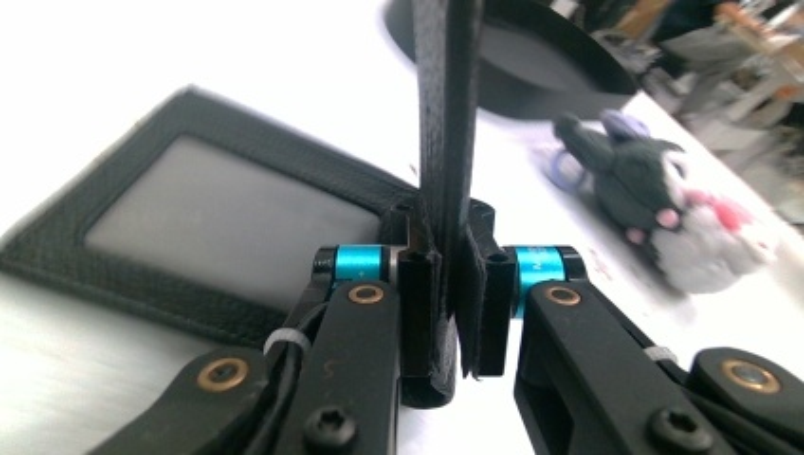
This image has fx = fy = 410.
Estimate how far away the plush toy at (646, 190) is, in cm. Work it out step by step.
Physical span ≈ 12.8 cm
Edge pixels: (565, 115), (740, 276)
Span in pixels = √((740 − 565)² + (276 − 115)²) = 238 px
Distance from the camera = focal length × physical span ÷ span in pixels = 410 × 12.8 ÷ 238 = 22.1 cm
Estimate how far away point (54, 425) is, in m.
0.088
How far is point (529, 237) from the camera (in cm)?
21.3
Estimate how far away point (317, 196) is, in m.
0.163
